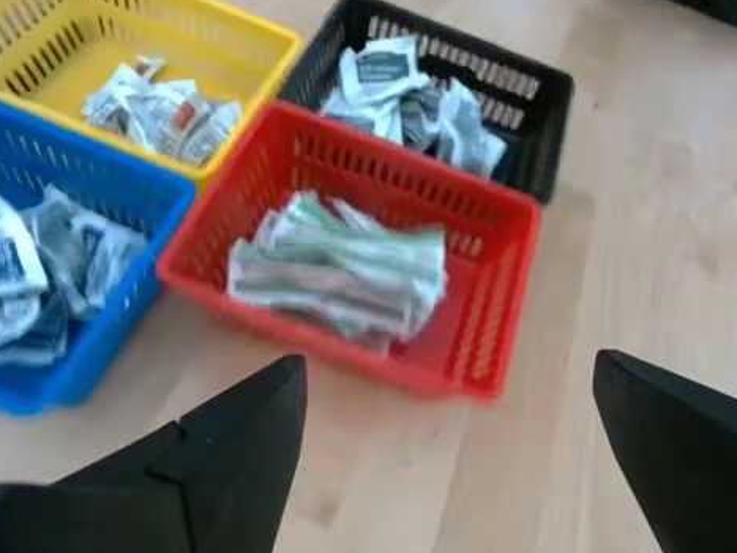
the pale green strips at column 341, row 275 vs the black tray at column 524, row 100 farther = the black tray
